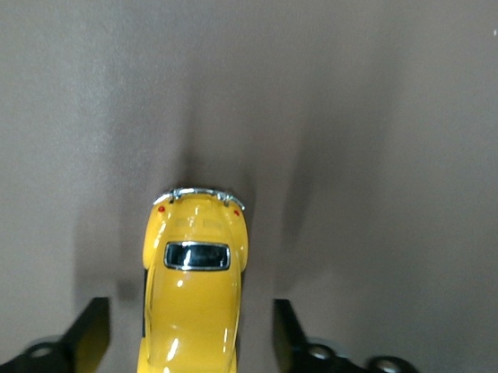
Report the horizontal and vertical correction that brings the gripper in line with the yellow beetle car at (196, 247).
Right by 0.4 cm; up by 3.9 cm
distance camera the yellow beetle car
13.3 cm
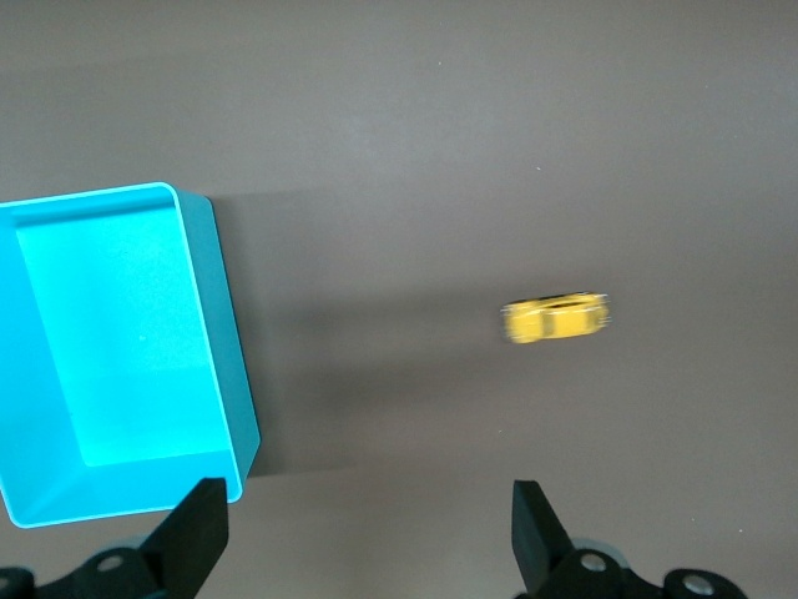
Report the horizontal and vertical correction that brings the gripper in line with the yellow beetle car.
Right by 17.6 cm; up by 1.6 cm
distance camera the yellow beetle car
52.8 cm
